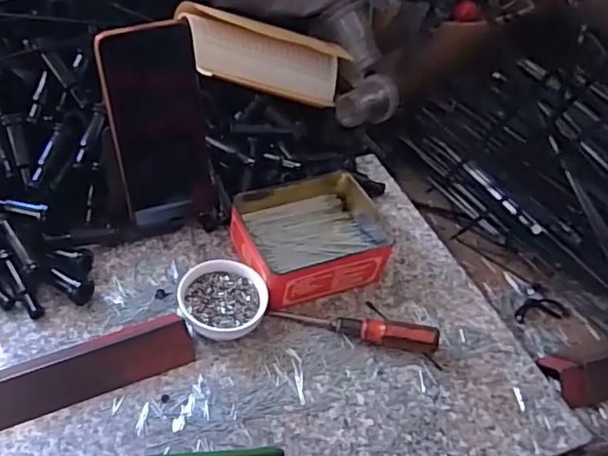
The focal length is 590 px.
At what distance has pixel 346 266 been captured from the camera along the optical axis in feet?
1.717

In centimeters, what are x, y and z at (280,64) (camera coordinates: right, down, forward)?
(-3.1, -17.2, 66.9)

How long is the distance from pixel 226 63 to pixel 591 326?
431 millimetres

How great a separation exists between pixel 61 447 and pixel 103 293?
143 mm

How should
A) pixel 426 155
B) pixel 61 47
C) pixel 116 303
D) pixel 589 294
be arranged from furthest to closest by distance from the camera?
pixel 426 155 > pixel 589 294 > pixel 61 47 > pixel 116 303

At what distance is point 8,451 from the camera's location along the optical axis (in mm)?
387

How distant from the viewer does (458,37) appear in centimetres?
73.7

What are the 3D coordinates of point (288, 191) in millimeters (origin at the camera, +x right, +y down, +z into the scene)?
(-18, -32, 564)

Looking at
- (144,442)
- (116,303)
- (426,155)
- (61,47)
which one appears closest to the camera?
(144,442)

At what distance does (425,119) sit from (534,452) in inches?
15.26

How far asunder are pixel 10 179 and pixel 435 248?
0.403m

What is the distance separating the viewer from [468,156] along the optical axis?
679 mm

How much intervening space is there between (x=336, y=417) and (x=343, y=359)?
5.3 cm

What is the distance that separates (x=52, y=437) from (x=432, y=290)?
0.352 m

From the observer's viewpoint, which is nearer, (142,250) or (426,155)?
(142,250)

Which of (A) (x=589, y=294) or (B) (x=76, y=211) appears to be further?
(A) (x=589, y=294)

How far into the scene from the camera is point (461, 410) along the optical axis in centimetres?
47.7

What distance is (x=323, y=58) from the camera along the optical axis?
715 mm

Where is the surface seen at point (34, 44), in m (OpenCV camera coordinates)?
(-0.245, -0.164, 0.530)

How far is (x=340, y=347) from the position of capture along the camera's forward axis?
0.497 m

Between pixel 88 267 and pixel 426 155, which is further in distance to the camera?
pixel 426 155

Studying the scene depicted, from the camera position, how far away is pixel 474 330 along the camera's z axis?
53.5 cm

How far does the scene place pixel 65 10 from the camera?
0.539 meters
